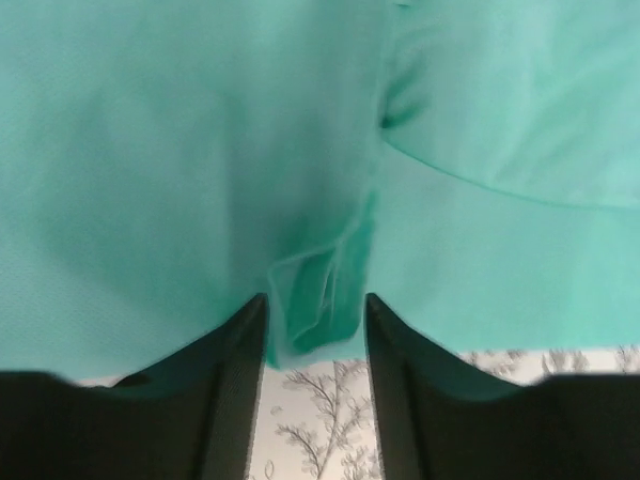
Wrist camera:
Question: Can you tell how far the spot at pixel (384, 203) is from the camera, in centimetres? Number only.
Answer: 18.2

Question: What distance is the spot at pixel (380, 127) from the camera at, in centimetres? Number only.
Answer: 17.0

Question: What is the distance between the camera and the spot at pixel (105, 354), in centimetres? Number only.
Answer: 17.1

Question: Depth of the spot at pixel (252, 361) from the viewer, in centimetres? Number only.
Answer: 11.0

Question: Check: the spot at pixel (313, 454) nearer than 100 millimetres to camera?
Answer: no

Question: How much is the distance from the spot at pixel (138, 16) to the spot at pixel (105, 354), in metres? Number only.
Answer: 0.129

